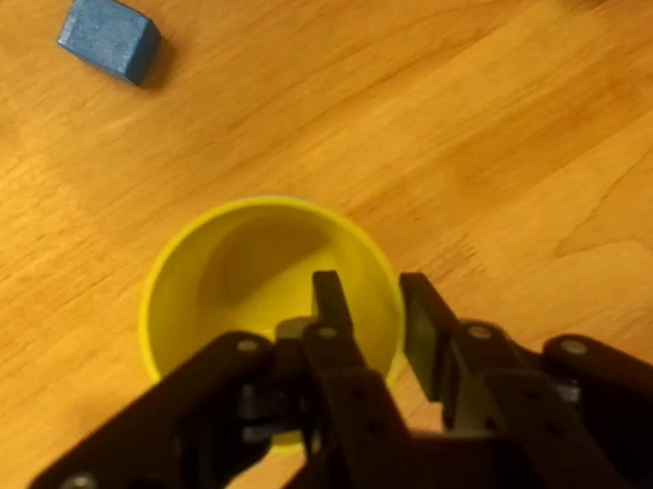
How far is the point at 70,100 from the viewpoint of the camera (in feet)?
0.87

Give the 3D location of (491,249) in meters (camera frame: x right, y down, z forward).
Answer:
(0.084, 0.003, 0.296)

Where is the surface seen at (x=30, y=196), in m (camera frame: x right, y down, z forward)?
(-0.150, -0.025, 0.268)

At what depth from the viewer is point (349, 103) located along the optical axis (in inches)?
11.09

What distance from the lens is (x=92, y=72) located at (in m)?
0.27

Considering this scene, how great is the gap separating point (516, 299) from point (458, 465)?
0.22 metres

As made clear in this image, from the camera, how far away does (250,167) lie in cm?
27.9

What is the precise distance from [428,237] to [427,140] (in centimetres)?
5.0

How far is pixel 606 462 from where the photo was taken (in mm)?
84

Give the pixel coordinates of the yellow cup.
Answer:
[257, 292]

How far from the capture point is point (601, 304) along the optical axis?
12.01 inches

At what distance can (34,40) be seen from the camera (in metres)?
0.26

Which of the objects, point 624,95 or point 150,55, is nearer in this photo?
point 150,55

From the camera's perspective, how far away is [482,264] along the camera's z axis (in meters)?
0.30

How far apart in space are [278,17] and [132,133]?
9.3cm

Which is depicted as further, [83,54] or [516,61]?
[516,61]

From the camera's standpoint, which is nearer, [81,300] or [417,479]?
[417,479]

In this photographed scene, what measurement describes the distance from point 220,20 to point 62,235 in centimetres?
13.5
